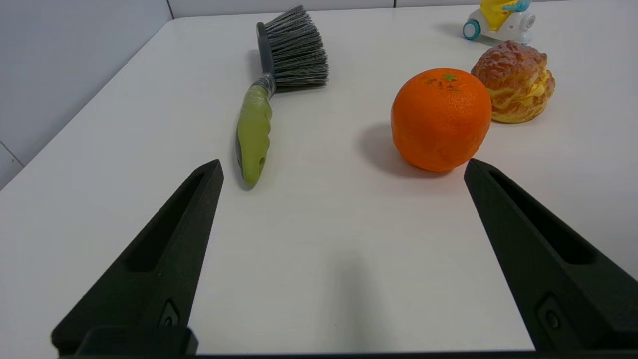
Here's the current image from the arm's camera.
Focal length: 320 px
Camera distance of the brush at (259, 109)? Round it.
29 cm

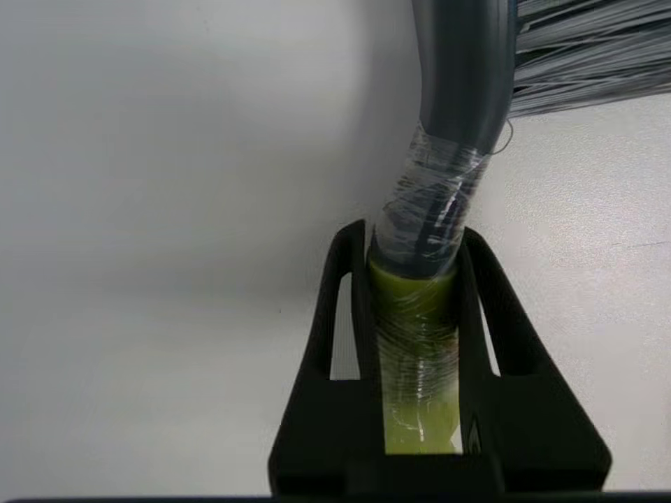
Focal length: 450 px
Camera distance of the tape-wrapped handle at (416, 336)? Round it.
10 cm

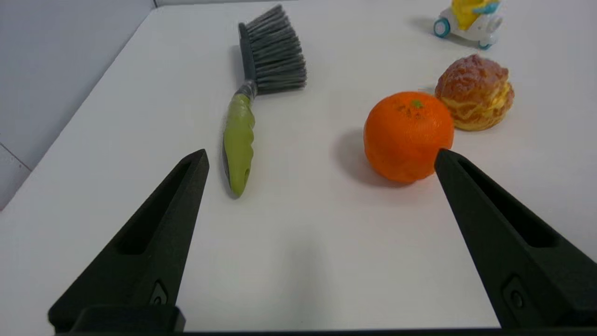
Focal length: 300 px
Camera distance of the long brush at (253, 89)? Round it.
34 cm

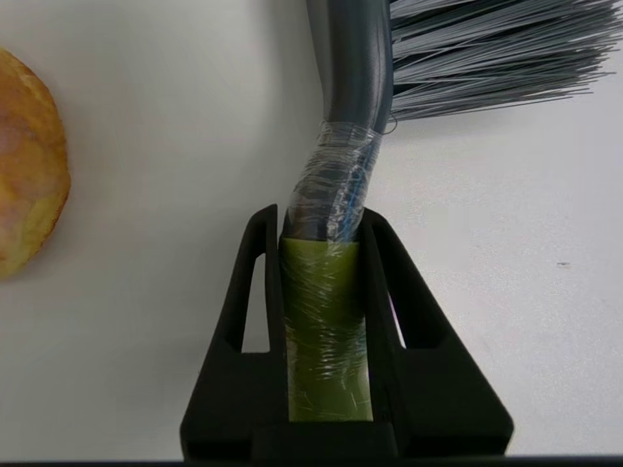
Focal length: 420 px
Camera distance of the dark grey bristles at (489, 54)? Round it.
12 cm

